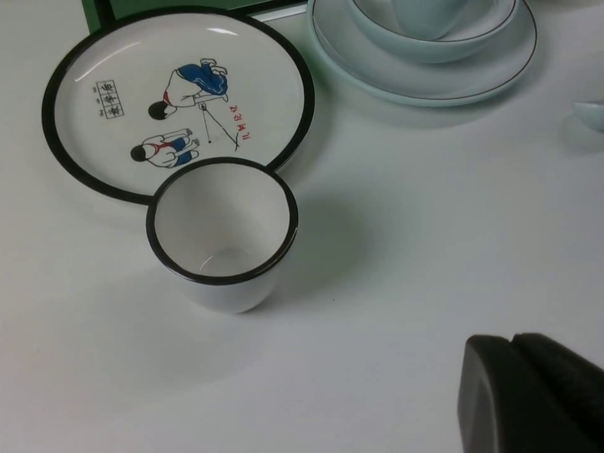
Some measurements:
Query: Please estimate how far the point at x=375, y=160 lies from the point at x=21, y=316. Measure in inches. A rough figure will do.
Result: About 10 in apart.
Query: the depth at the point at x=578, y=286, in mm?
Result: Roughly 360 mm from the viewpoint.
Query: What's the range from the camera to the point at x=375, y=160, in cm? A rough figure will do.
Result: 41 cm from the camera.
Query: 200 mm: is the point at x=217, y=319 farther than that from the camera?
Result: Yes
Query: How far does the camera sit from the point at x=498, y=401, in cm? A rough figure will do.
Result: Estimated at 9 cm.
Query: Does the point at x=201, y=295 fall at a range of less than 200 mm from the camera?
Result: No
